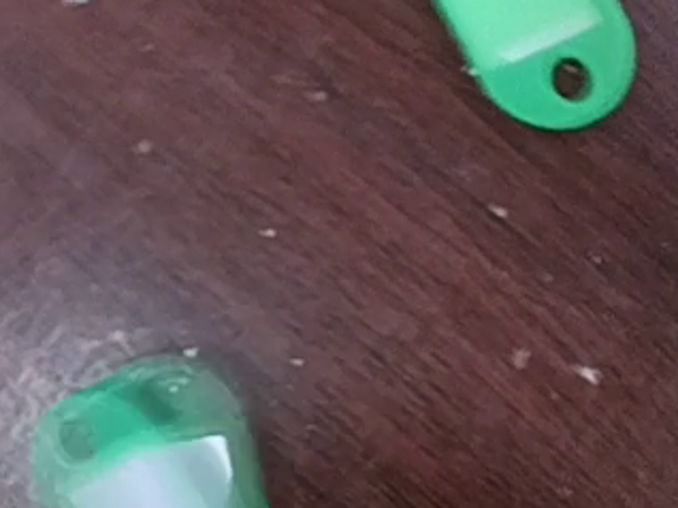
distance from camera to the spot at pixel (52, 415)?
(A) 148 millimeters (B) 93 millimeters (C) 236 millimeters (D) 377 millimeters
B
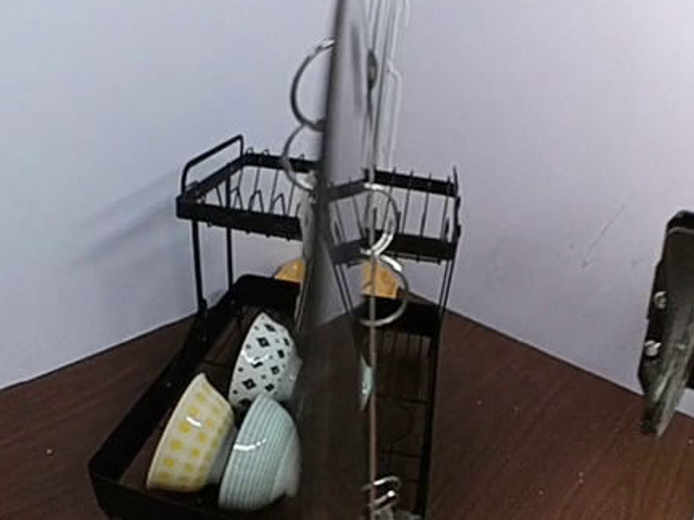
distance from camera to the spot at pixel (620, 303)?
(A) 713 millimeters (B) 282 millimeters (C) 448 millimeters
A
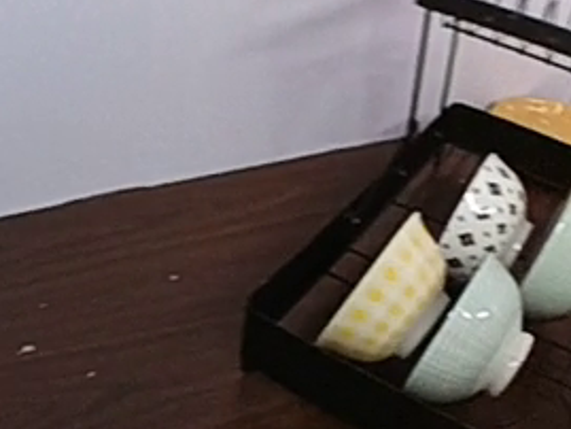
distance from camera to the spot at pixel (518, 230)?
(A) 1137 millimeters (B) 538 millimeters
B
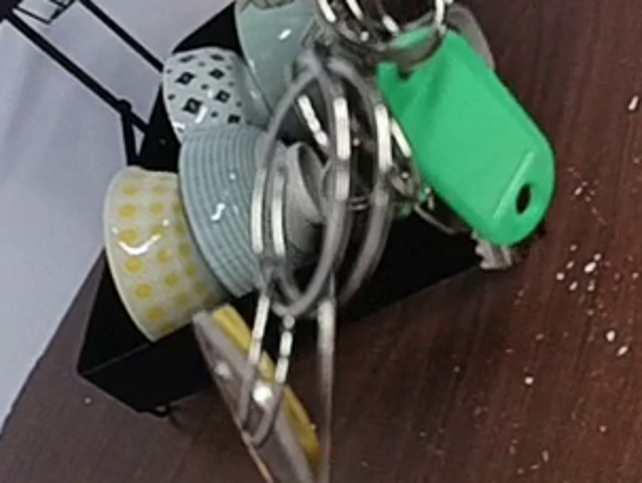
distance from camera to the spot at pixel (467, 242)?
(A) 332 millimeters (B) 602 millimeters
A
